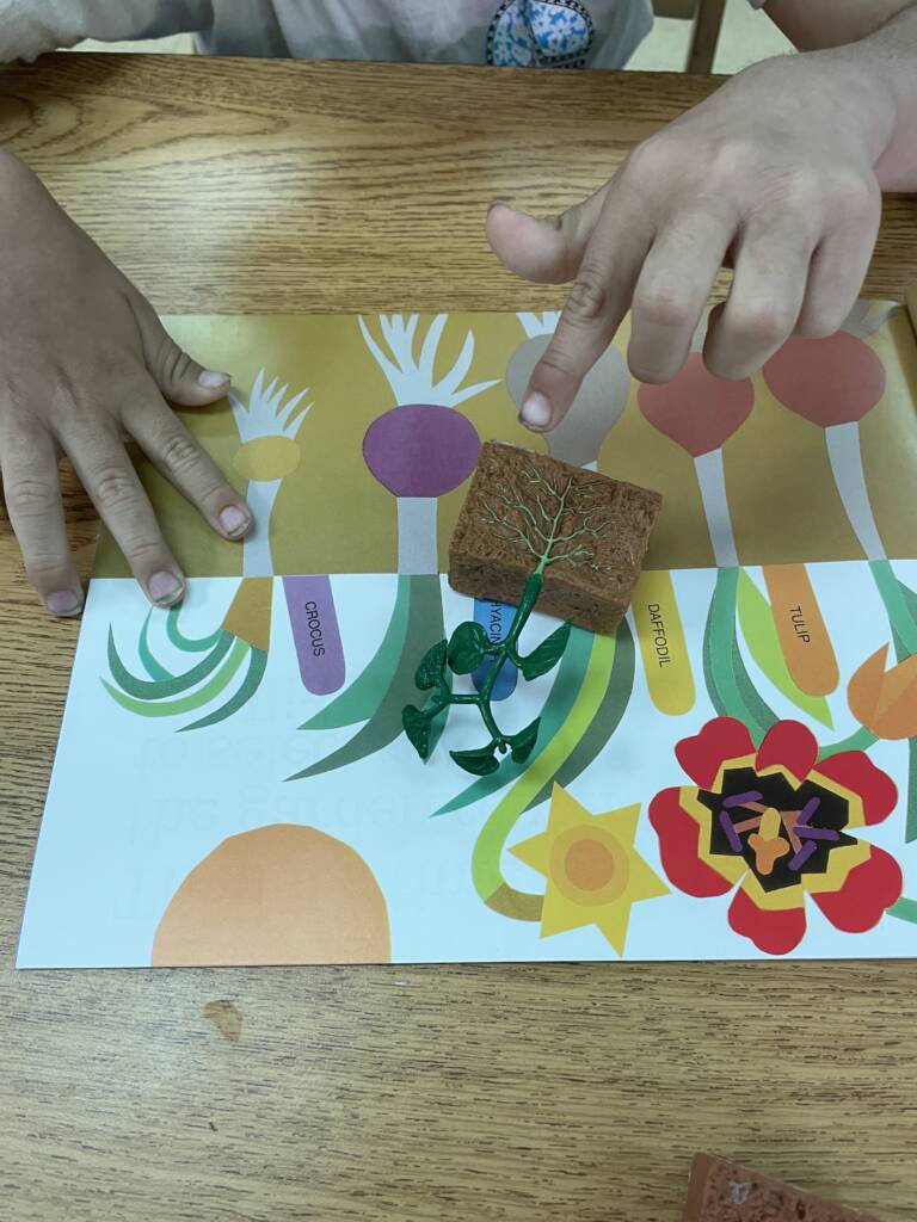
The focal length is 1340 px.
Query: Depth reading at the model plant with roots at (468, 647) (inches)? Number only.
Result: 13.8
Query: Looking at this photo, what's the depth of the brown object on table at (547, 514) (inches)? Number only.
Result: 14.4
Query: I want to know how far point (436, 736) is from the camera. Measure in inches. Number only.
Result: 14.0
